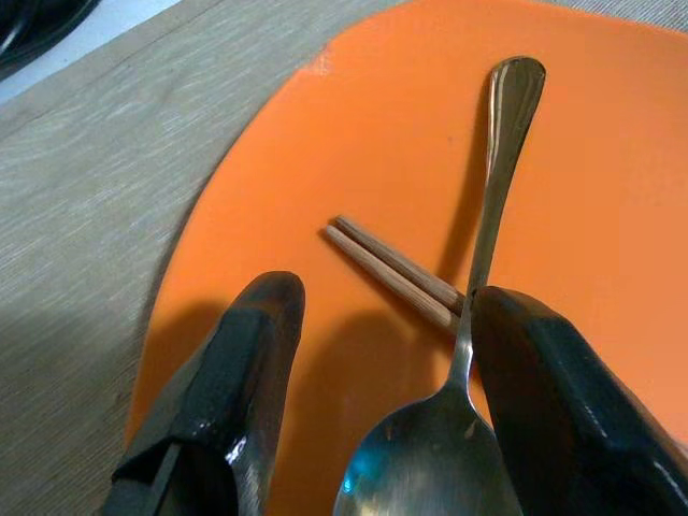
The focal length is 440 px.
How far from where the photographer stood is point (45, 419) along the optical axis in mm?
137

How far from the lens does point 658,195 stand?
13.1cm

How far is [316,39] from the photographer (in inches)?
7.73

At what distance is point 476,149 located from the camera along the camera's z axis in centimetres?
14.8

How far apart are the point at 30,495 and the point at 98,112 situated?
0.160 m

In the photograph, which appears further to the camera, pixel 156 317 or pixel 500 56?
pixel 500 56

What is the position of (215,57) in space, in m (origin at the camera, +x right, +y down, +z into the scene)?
(-0.063, -0.097, 0.205)

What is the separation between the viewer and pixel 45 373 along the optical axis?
144mm

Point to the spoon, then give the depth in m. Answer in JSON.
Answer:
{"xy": [463, 350], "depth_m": 0.116}

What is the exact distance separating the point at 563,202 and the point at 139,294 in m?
0.143

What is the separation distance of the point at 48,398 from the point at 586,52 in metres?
0.221

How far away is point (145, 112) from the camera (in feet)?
0.643

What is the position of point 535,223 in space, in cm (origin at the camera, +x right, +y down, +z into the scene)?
(5.7, -1.2, 13.3)

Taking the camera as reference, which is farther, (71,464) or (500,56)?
(500,56)

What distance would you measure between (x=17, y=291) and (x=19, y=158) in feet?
0.237

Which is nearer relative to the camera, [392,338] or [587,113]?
[392,338]

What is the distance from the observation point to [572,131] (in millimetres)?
145

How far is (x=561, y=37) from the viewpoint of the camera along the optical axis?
162mm
